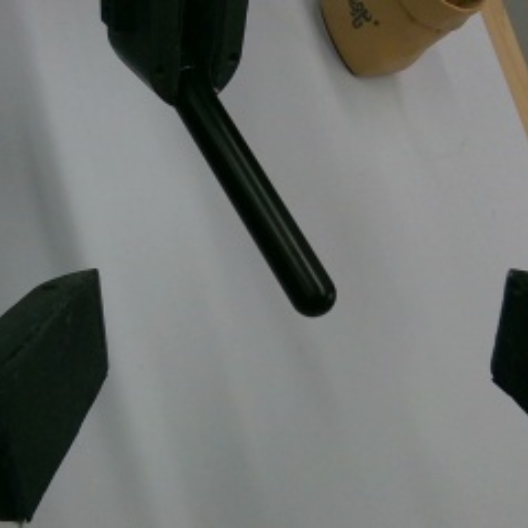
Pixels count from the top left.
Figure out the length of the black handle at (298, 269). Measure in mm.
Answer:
It measures roughly 75 millimetres.
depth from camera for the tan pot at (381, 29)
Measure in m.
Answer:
About 0.30 metres.
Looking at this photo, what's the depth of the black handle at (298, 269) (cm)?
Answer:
Maybe 12 centimetres.
